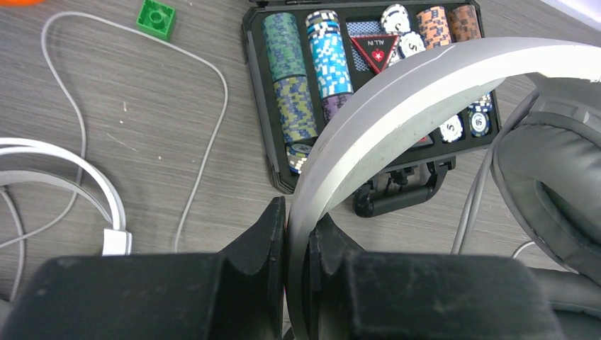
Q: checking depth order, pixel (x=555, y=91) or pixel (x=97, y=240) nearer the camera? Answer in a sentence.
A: Pixel (x=555, y=91) is the nearer one.
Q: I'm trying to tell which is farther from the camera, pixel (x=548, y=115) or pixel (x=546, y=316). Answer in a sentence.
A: I'd go with pixel (x=548, y=115).
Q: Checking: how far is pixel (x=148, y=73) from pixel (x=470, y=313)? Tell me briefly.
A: Estimated: 15.3 inches.
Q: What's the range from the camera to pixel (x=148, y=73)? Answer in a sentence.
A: Pixel (x=148, y=73) sits about 13.6 inches away.
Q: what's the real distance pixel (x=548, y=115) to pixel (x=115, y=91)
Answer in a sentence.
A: They're about 14.8 inches apart.
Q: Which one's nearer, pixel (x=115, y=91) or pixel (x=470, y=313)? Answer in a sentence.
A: That's pixel (x=470, y=313).
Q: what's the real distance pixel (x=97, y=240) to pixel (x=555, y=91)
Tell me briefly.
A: Roughly 15.4 inches in a straight line.
